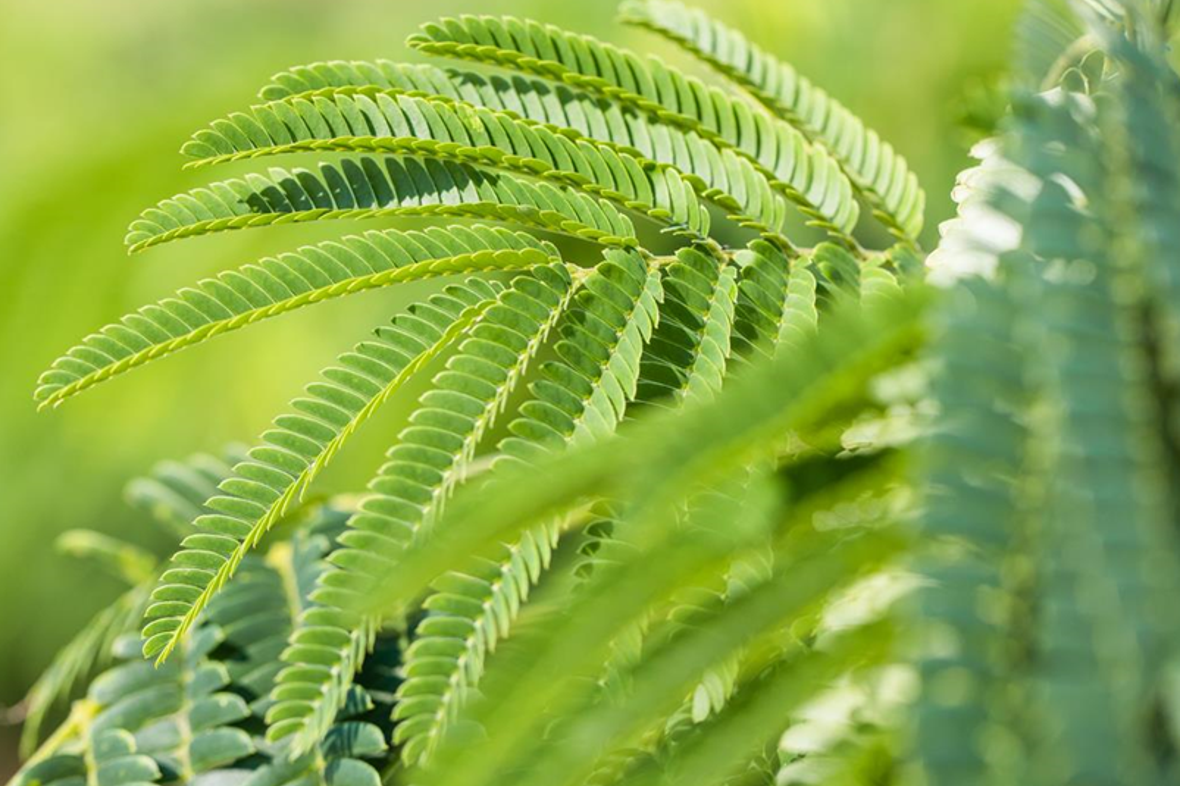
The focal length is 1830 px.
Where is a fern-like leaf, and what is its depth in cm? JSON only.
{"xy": [447, 141], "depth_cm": 18.5}
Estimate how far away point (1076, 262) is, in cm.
12.7
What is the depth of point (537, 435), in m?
0.164
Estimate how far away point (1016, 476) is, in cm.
12.1
